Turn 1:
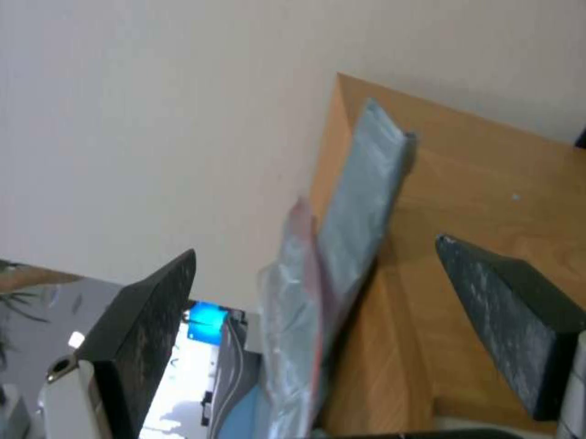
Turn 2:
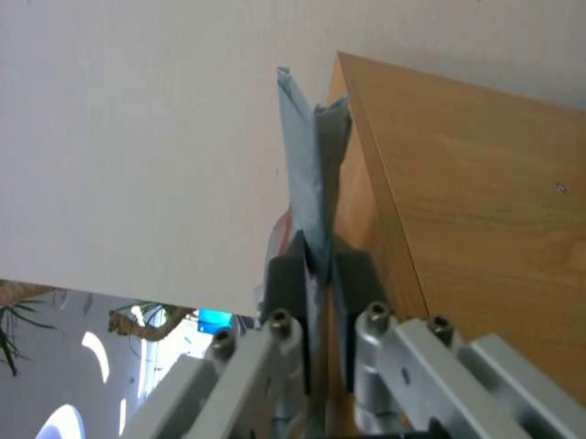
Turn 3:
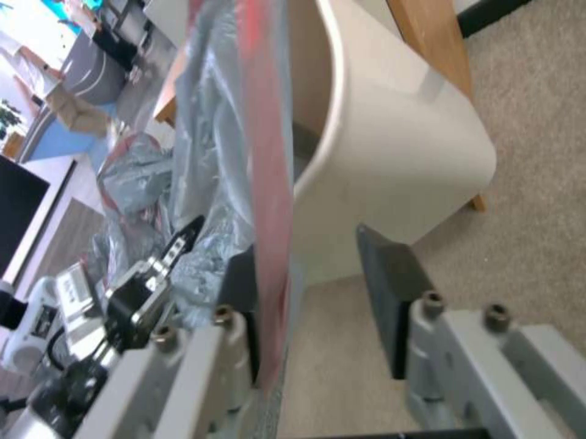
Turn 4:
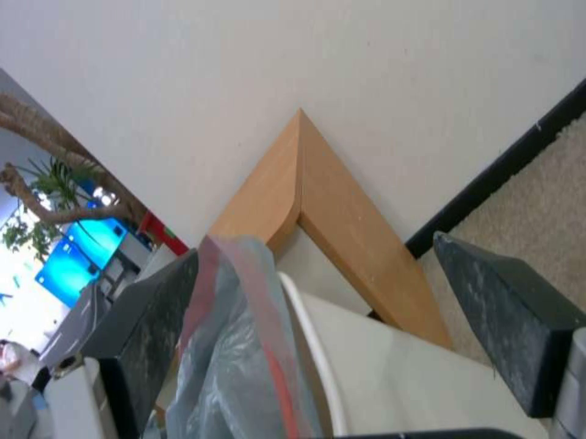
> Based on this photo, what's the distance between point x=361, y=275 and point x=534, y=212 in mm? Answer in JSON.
{"answer_mm": 496}
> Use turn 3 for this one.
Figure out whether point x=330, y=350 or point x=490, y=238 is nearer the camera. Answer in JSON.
{"answer": "point x=490, y=238"}
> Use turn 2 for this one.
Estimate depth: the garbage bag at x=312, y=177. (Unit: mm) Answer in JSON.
{"answer_mm": 116}
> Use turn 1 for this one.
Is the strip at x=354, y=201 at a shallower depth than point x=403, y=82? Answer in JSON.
{"answer": true}
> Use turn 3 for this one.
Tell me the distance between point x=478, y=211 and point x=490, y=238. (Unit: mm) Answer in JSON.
{"answer_mm": 46}
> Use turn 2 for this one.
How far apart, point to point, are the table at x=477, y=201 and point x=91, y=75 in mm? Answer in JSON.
{"answer_mm": 436}
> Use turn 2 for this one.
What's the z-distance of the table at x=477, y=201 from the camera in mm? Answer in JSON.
{"answer_mm": 179}
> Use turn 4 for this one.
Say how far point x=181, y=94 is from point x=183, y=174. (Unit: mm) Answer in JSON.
{"answer_mm": 144}
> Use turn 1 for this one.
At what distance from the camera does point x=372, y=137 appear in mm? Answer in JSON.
{"answer_mm": 159}
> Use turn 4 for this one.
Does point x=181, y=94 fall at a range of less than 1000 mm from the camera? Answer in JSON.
{"answer": true}
